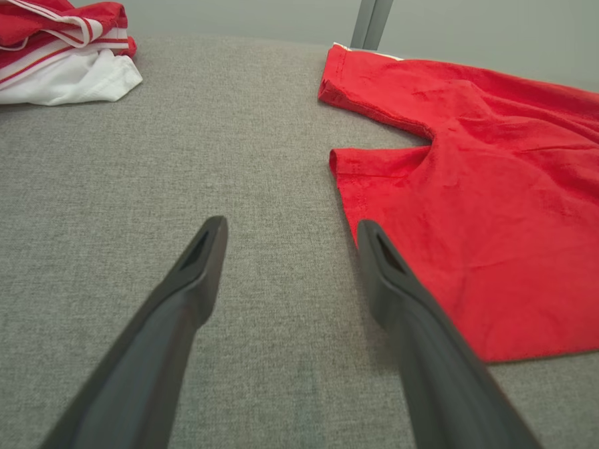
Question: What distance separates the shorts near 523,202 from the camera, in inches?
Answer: 8.7 inches

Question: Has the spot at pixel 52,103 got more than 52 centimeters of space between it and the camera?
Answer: Nope

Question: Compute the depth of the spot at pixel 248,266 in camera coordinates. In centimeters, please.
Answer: 16.6 centimeters

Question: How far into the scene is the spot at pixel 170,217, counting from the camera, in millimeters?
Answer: 175 millimeters

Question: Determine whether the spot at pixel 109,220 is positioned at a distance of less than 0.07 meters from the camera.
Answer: Nope

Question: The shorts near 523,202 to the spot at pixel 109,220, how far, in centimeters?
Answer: 25.7 centimeters

